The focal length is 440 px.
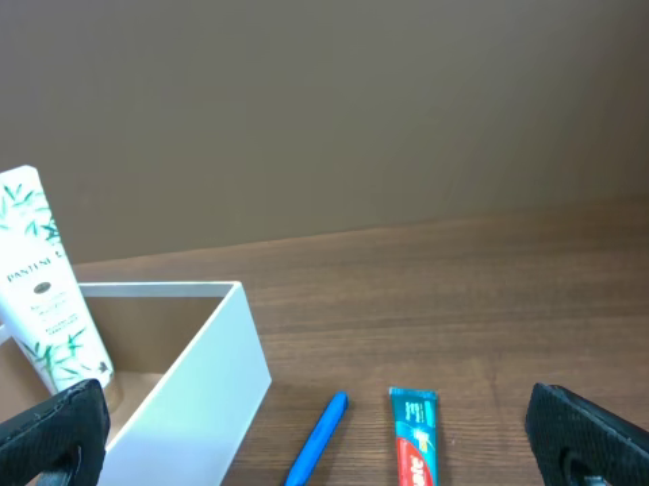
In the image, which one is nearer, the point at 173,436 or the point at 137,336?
the point at 173,436

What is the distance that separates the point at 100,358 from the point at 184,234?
0.325 metres

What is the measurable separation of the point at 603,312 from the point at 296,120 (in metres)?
0.401

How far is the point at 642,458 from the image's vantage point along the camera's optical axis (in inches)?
2.47

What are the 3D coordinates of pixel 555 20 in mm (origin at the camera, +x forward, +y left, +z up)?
(482, -257, 249)

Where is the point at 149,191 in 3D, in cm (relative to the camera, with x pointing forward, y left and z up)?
(63.5, 25.3, 7.6)

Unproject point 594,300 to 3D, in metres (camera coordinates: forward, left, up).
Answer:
(0.398, -0.248, -0.053)

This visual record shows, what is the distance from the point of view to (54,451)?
7.6 cm

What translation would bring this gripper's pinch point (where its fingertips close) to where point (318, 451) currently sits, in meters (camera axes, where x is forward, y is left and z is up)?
(0.195, 0.005, -0.104)

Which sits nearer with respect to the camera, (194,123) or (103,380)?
(103,380)

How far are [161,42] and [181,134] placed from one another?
0.114m

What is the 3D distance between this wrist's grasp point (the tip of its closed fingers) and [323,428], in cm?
23.1

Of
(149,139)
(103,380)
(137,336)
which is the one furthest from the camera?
(149,139)

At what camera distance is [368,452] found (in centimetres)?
29.8

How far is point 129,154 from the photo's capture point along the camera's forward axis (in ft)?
2.006

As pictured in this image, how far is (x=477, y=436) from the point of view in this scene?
0.293 meters

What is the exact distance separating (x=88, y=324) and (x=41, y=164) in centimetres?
40.5

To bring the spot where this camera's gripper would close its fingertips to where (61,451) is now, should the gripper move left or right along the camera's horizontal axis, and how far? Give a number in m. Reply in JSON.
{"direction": "left", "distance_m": 0.048}

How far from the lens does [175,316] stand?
0.366 meters

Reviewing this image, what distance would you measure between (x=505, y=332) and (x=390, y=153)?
0.931ft

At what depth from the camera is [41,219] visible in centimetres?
32.1

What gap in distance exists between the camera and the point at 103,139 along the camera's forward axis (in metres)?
0.605

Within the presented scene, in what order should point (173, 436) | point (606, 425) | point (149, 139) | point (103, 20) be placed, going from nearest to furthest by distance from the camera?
point (606, 425)
point (173, 436)
point (103, 20)
point (149, 139)

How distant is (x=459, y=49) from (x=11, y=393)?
0.552m

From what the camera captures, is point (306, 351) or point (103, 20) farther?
point (103, 20)

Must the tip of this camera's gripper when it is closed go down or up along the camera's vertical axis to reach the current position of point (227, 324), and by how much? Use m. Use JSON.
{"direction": "down", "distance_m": 0.023}

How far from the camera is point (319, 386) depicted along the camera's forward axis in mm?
363
